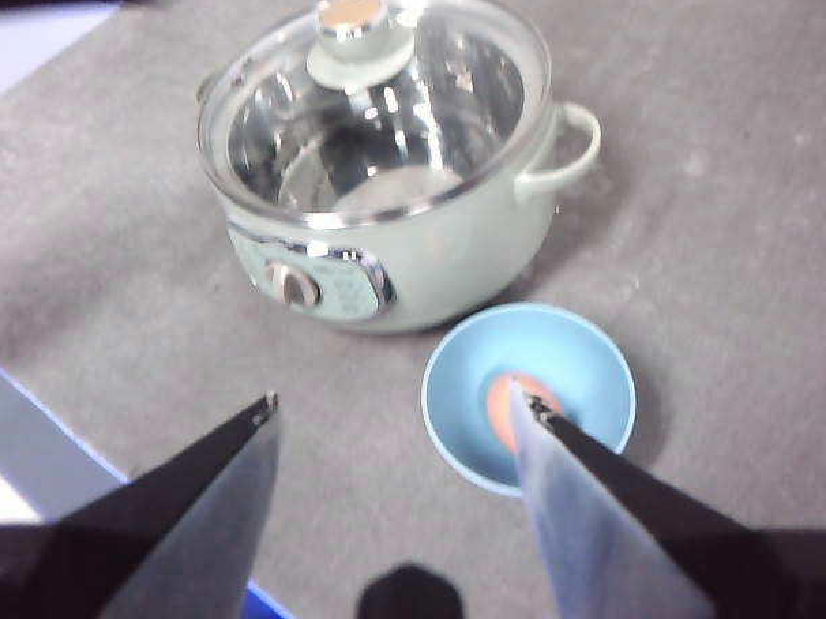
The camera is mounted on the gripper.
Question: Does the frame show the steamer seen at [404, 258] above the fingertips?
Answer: Yes

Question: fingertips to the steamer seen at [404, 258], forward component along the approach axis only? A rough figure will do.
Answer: Roughly 9 in

